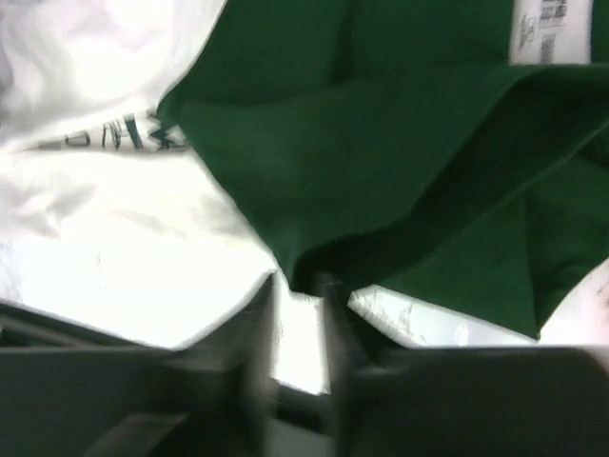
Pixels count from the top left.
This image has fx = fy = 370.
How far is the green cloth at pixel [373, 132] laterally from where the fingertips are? Right 4.3 centimeters.
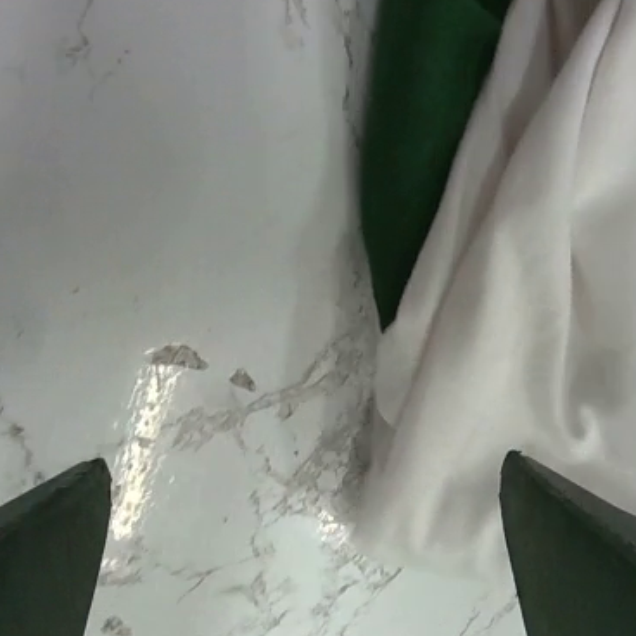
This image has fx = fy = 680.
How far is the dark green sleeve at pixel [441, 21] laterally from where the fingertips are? Right 3.7 centimeters.
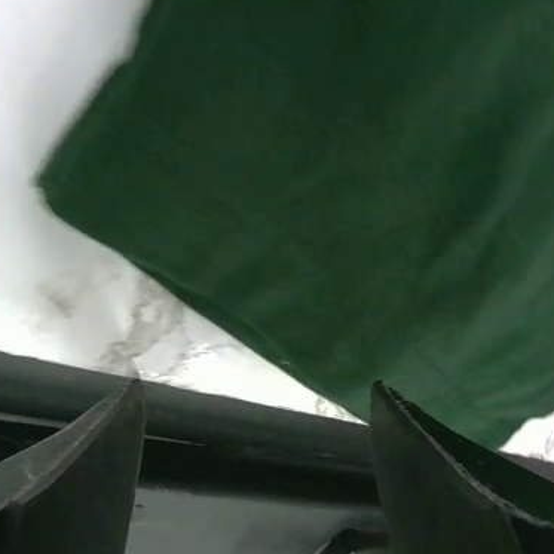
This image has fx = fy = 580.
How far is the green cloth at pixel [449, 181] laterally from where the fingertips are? Right 4.5 centimeters.
